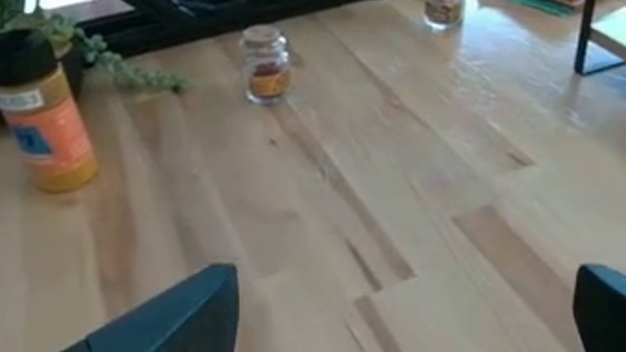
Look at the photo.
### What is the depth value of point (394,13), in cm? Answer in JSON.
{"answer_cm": 65.4}

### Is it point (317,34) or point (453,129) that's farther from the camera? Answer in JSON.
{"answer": "point (317,34)"}

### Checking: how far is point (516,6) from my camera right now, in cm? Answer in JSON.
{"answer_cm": 64.4}

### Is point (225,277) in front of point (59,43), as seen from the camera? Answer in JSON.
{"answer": true}

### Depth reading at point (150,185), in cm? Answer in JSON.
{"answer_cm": 45.4}

